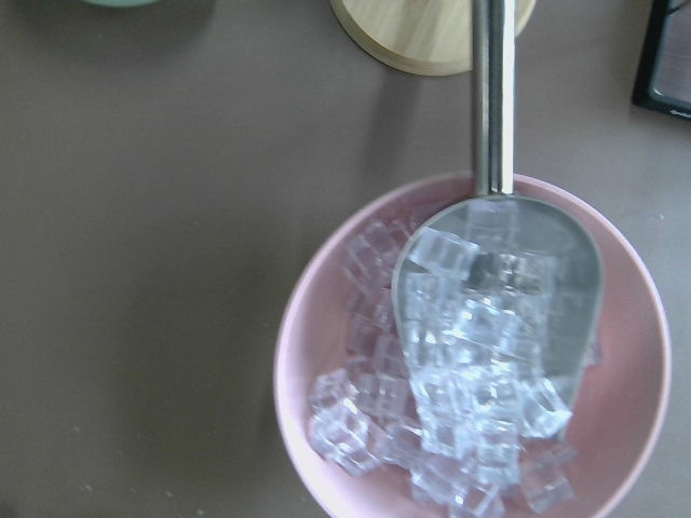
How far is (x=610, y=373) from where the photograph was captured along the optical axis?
0.29 m

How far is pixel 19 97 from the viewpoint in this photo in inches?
12.80

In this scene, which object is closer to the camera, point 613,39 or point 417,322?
point 417,322

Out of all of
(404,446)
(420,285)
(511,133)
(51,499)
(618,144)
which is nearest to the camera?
(511,133)

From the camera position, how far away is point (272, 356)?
1.096ft

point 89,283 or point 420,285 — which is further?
point 89,283

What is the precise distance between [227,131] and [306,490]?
247 millimetres

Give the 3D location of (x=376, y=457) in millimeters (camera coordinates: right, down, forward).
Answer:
(17, 113, 282)

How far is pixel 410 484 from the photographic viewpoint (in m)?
0.29

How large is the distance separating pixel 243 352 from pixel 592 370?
0.22m

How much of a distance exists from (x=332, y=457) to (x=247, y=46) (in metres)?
0.27

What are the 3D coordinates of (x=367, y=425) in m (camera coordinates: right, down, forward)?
(0.011, 0.093, 0.276)

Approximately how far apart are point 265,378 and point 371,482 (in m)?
0.10

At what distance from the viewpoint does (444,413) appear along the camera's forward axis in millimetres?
255

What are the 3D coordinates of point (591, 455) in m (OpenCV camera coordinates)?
(0.136, 0.111, 0.277)

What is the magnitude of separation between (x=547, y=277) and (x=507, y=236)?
2.9 centimetres

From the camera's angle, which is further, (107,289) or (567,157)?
(567,157)

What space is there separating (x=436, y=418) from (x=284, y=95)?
227 millimetres

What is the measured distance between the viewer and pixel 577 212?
0.819ft

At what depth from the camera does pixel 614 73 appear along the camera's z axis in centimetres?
35.7

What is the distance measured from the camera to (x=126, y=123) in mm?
330

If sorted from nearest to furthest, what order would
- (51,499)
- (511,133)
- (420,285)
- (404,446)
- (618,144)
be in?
1. (511,133)
2. (420,285)
3. (404,446)
4. (51,499)
5. (618,144)

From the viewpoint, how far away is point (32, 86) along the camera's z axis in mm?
326
